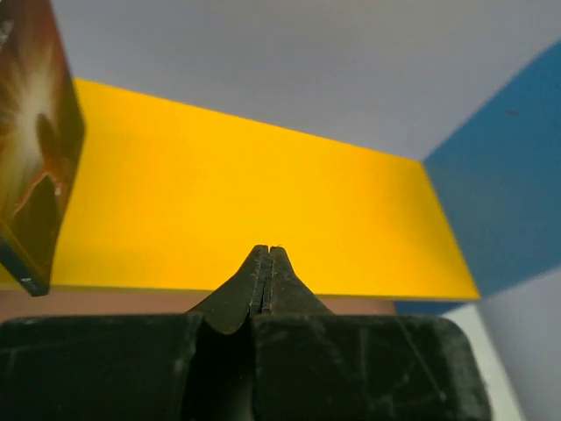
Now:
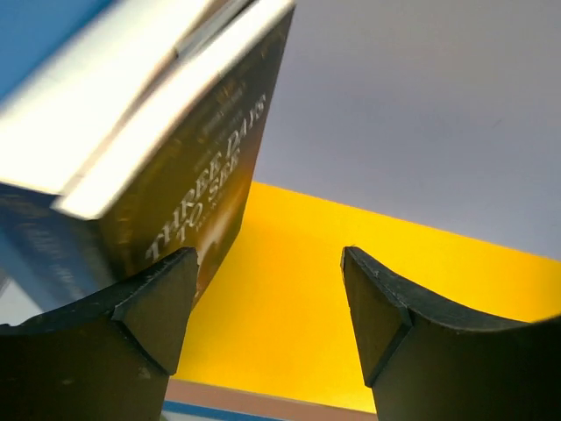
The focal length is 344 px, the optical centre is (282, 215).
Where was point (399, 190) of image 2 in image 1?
[277, 113]
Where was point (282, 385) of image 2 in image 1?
[137, 276]
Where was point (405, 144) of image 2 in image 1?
[276, 58]
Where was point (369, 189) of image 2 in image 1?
[248, 113]
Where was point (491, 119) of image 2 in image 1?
[352, 29]
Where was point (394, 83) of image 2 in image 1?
out of view
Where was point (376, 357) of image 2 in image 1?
on the gripper
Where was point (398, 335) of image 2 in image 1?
on the gripper
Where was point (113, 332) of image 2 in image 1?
on the gripper
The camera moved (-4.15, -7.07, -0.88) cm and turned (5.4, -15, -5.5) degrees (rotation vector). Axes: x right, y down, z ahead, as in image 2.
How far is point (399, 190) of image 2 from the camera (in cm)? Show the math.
In image 1: (277, 113)
Lens distortion: small
Corrected for the turn = (277, 113) rotated by (-5.4, 15, 5.5) degrees = (376, 149)
Parallax in y = 149 − 190 = -41 px
Pixels from centre = 149 − 215 = -66 px
Depth = (focal length × move down − pixels from centre × move ahead) / parallax = (344 × (-7.07) − (-66) × (-0.88)) / (-41) = (-2432.08 − 58.08) / (-41) = -2490.16 / (-41) = 60.7 cm
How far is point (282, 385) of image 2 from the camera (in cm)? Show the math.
In image 1: (137, 276)
Lens distortion: small
Corrected for the turn = (137, 276) rotated by (-5.4, 15, 5.5) degrees = (227, 295)
Parallax in y = 295 − 385 = -90 px
Pixels from centre = 295 − 215 = 80 px
Depth = (focal length × move down − pixels from centre × move ahead) / parallax = (344 × (-7.07) − 80 × (-0.88)) / (-90) = (-2432.08 − (-70.4)) / (-90) = -2361.68 / (-90) = 26.2 cm
